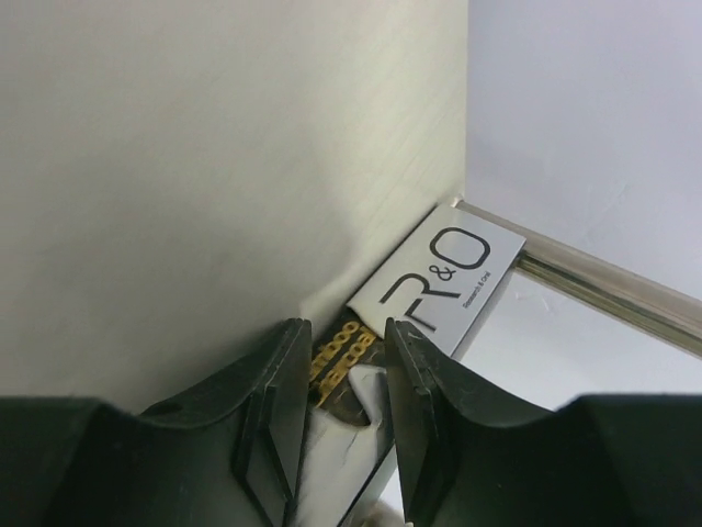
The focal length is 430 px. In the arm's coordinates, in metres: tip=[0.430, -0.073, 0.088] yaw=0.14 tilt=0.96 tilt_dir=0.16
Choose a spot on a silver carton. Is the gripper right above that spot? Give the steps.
Silver carton: pixel (444, 276)
Spot straight below the gripper: (318, 303)
Gap right in the picture ≈ 0.041 m
Gap up in the picture ≈ -0.005 m, ignoring height (the point only appears above the landing spot because of the viewpoint)
Picture right, in the arm's axes = (cos(yaw), sin(yaw)) = (cos(0.14), sin(0.14)) = (0.990, 0.140)
Picture up, in the arm's axes = (-sin(yaw), cos(yaw)) = (-0.140, 0.990)
Move = gap right × picture right + gap up × picture up = 0.041 × (0.990, 0.140) + (-0.005) × (-0.140, 0.990) = (0.041, 0.001) m
Target = tip + move = (0.430, -0.073) + (0.041, 0.001) = (0.471, -0.072) m
Length of the move = √(0.041² + 0.001²) = 0.041 m
Lined up (within 0.02 m)? 0.041 ≥ 0.02, so no
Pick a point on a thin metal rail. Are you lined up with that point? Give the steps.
Thin metal rail: pixel (614, 288)
Spot straight below the gripper: (318, 303)
Gap right in the picture ≈ 0.109 m
Gap up in the picture ≈ -0.038 m, ignoring height (the point only appears above the landing spot because of the viewpoint)
Picture right, in the arm's axes = (cos(yaw), sin(yaw)) = (cos(0.14), sin(0.14)) = (0.990, 0.140)
Picture up, in the arm's axes = (-sin(yaw), cos(yaw)) = (-0.140, 0.990)
Move = gap right × picture right + gap up × picture up = 0.109 × (0.990, 0.140) + (-0.038) × (-0.140, 0.990) = (0.113, -0.022) m
Target = tip + move = (0.430, -0.073) + (0.113, -0.022) = (0.543, -0.095) m
Length of the move = √(0.113² + (-0.022)²) = 0.115 m
Lined up (within 0.02 m)? 0.115 ≥ 0.02, so no
